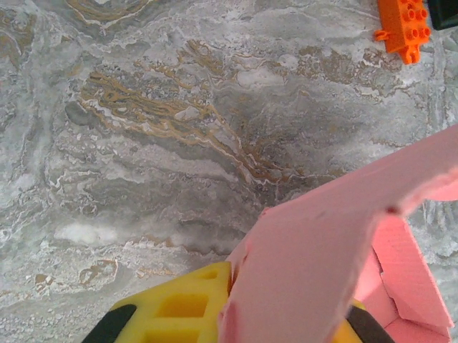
**What's the forward offset of the orange toy brick located at (x=406, y=31) from the fingertips along the tool axis?**
205 mm

**What translation, sideways and vertical only, points the jaws at the orange toy brick located at (x=406, y=31)?**
right 148 mm, up 78 mm

